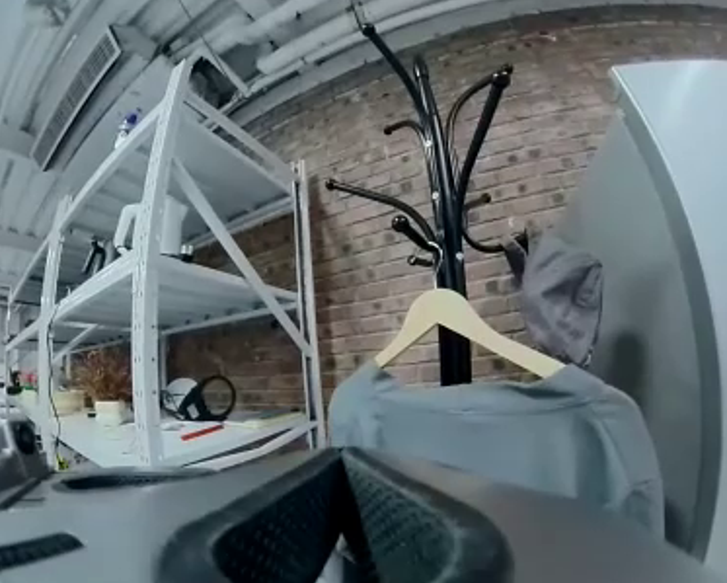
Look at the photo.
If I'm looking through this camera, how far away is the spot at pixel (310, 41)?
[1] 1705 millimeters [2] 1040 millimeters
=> 2
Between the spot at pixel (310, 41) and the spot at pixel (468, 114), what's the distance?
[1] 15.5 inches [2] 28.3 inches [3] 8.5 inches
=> 2
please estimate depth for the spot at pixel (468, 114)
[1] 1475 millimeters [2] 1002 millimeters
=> 2
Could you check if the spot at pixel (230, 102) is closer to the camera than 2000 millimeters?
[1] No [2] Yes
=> 2
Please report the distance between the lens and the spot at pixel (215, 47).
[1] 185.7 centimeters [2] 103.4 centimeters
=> 2
